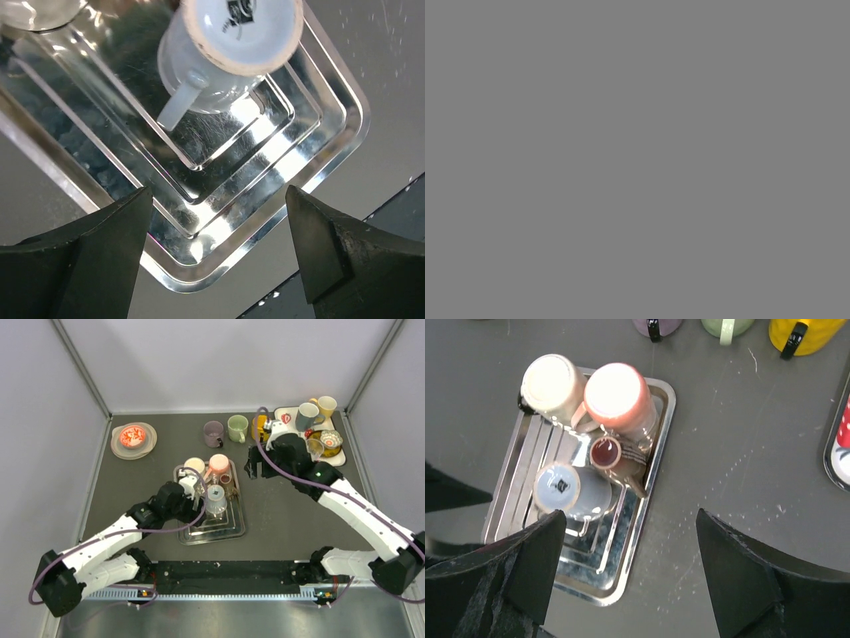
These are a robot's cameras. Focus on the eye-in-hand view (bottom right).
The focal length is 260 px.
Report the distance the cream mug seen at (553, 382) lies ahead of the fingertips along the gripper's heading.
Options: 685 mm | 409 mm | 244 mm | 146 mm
244 mm

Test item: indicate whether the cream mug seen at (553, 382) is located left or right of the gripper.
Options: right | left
left

